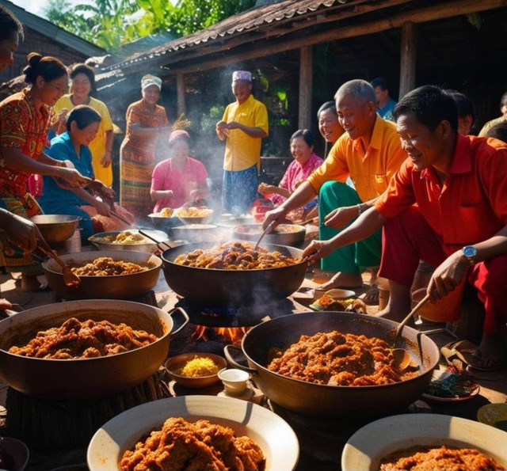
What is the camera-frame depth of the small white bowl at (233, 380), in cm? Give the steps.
Opposite edges: (218, 376), (249, 376)
True size across the line of sight ≈ 16.9 cm
Size in the image = 249 − 218 = 31 px
Focal length ≈ 470 px
Depth = focal length × true size ÷ size in the image = 470 × 16.9 ÷ 31 = 256.2 cm
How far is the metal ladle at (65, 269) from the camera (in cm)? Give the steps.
Opposite edges: (38, 240), (77, 285)
True size across the line of sight ≈ 36.8 cm
Size in the image = √((77 − 38)² + (285 − 240)²) = 60 px
Depth = focal length × true size ÷ size in the image = 470 × 36.8 ÷ 60 = 288.3 cm
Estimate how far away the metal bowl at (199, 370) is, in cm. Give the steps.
Opposite edges: (164, 366), (226, 366)
True size across the line of sight ≈ 37.5 cm
Size in the image = 226 − 164 = 62 px
Depth = focal length × true size ÷ size in the image = 470 × 37.5 ÷ 62 = 284.3 cm
